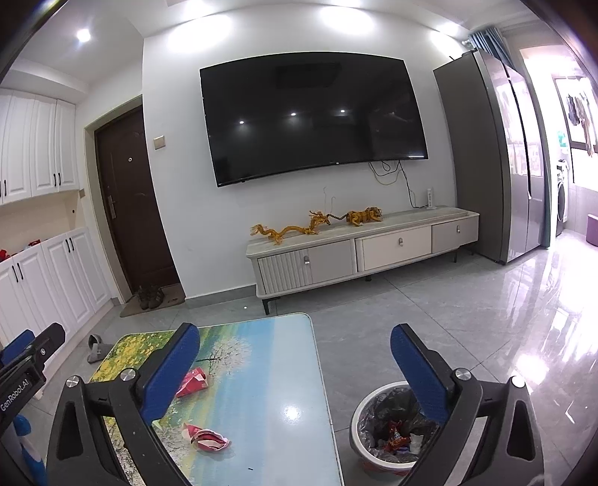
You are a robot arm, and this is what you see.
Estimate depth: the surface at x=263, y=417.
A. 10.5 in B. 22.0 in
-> A. 10.5 in
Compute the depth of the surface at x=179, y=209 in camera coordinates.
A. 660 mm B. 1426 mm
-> B. 1426 mm
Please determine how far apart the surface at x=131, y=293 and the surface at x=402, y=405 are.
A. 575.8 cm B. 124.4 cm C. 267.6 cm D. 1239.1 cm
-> C. 267.6 cm
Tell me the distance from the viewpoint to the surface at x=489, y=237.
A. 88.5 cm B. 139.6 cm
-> B. 139.6 cm
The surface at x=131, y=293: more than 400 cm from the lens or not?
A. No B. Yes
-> A. No
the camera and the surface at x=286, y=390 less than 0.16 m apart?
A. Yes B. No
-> B. No
